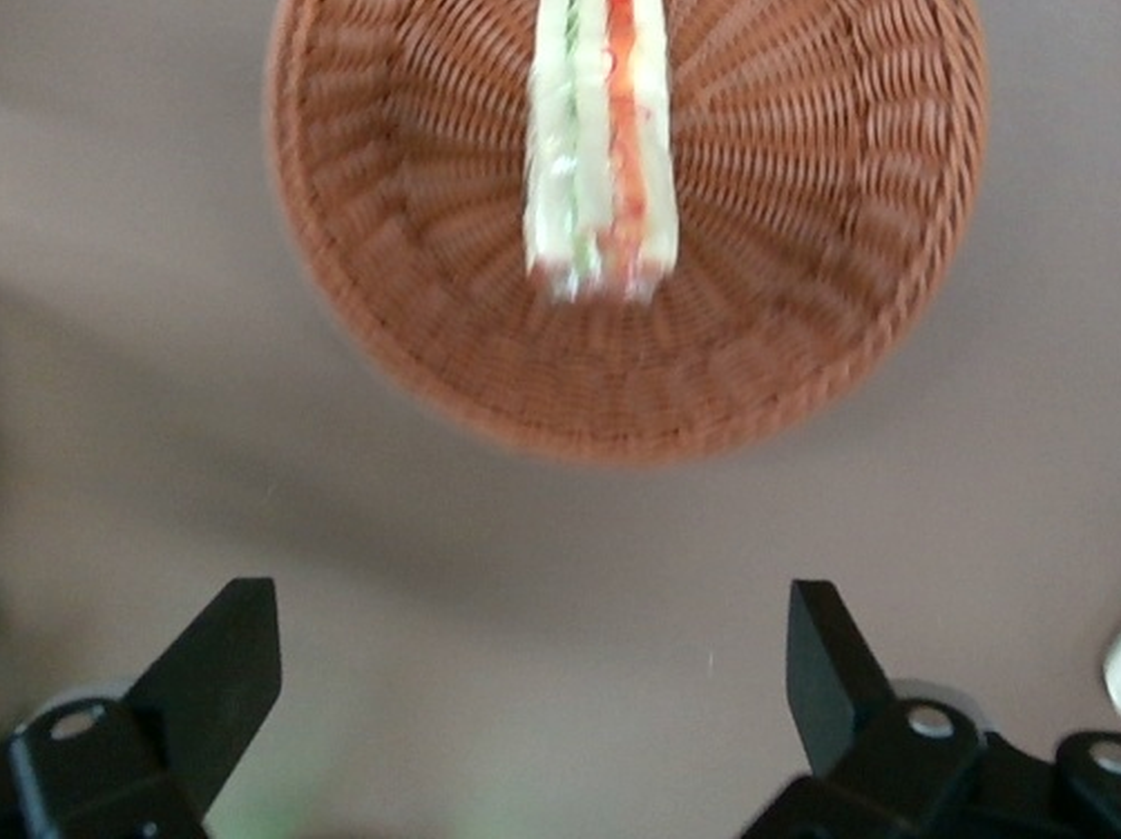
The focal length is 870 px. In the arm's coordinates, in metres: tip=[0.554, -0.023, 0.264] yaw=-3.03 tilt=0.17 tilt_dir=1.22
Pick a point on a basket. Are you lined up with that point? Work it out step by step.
Basket: at (825, 34)
Going straight down, the gripper lands at: (618, 246)
Gap right in the image ≈ 0.091 m
Gap up in the image ≈ 0.100 m
Image right, in the arm's axes = (cos(yaw), sin(yaw)) = (cos(-3.03), sin(-3.03)) = (-0.994, -0.111)
Image up, in the arm's axes = (-sin(yaw), cos(yaw)) = (0.111, -0.994)
Move = gap right · image right + gap up · image up = 0.091 · (-0.994, -0.111) + 0.100 · (0.111, -0.994) = (-0.079, -0.110) m
Target = tip + move = (0.554, -0.023) + (-0.079, -0.110) = (0.475, -0.133) m
Distance to move = √((-0.079)² + (-0.110)²) = 0.135 m
Lined up (within 0.02 m)? 0.135 ≥ 0.02, so no
